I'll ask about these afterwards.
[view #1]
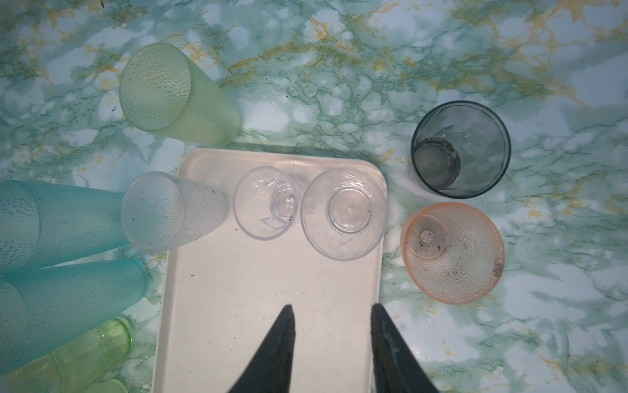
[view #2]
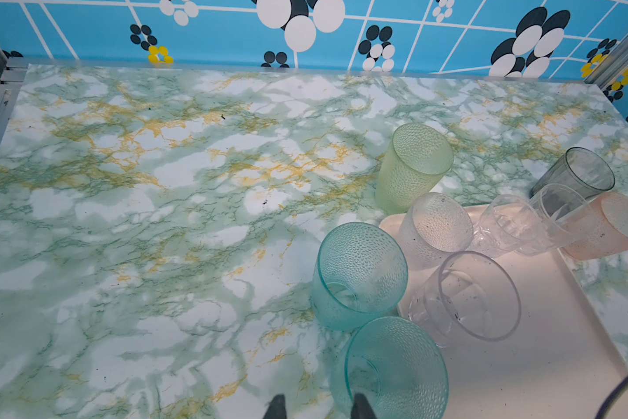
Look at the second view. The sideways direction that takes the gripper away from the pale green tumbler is left.
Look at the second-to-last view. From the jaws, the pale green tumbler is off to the left as seen in the photo.
